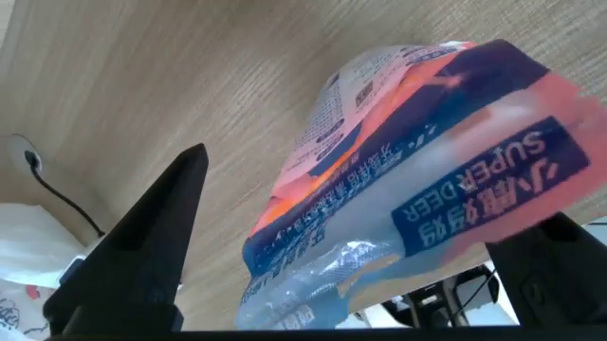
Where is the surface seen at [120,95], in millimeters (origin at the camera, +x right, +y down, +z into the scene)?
(-184, -74, 310)

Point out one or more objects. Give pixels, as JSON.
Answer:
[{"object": "snack bag", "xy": [428, 189]}]

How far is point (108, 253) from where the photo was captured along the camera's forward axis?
0.075m

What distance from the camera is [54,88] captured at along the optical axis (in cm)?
34.2

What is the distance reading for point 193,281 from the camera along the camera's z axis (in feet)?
1.197

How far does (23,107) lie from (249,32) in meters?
0.328

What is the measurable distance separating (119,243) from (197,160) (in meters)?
0.043

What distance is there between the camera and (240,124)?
272 millimetres

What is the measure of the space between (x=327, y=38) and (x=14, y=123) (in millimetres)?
423

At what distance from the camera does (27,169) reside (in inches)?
16.54

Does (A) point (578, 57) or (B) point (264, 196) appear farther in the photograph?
(B) point (264, 196)

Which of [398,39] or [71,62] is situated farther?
[71,62]

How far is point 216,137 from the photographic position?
0.285m

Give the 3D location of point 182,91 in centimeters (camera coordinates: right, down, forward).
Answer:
(-11.0, -7.0, 28.2)

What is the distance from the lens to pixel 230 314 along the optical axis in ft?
1.198

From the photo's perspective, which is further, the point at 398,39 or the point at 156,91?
the point at 156,91

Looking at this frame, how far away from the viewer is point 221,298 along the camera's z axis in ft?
1.172

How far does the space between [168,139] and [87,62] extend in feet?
0.380
